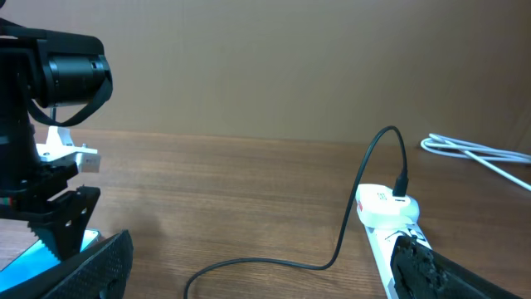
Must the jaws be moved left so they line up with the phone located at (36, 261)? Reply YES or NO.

YES

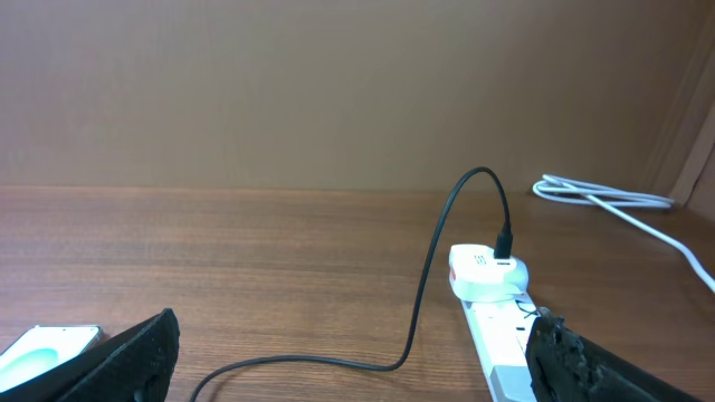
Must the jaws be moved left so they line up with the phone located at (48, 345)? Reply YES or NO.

YES

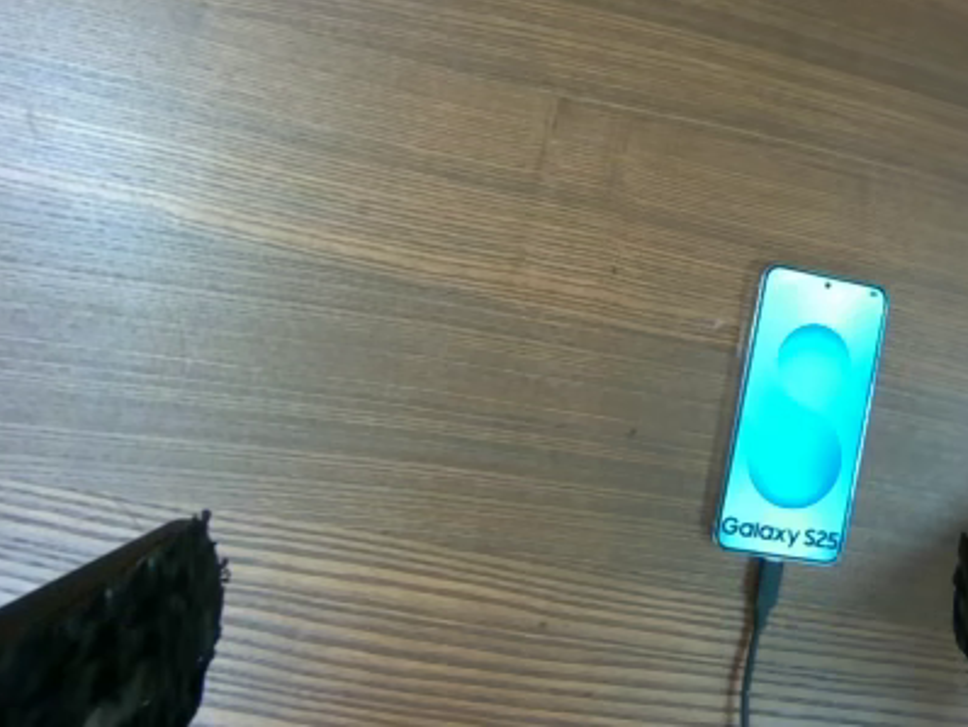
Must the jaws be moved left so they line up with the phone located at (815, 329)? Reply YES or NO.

NO

